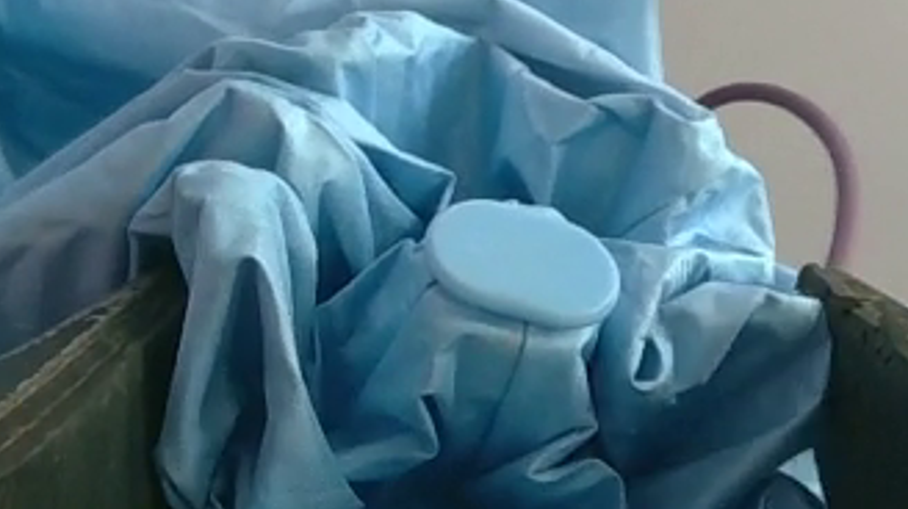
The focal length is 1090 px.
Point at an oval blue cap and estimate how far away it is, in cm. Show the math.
Pixel: (505, 258)
Endpoints: (428, 239), (619, 284)
Size in pixels = sqrt((619 - 428)^2 + (284 - 239)^2) = 196 px
Real size: about 2.3 cm
Depth = focal length * real size / size in pixels = 1090 * 2.3 / 196 = 12.8 cm
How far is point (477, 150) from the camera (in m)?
0.16
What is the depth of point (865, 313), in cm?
11.3
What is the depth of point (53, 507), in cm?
7.1
